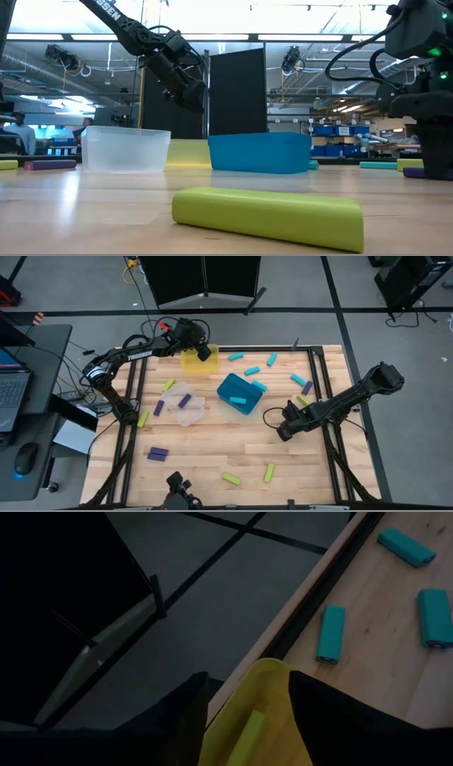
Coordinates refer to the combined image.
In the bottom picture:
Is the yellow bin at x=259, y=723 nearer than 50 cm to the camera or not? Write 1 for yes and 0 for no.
1
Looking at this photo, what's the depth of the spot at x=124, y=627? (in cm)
151.8 cm.
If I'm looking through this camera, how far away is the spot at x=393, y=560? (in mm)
322 mm.
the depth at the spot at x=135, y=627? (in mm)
1503 mm.
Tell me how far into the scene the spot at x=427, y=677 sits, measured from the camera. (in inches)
9.3 in.
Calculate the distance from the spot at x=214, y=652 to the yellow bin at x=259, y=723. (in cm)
106.5 cm.
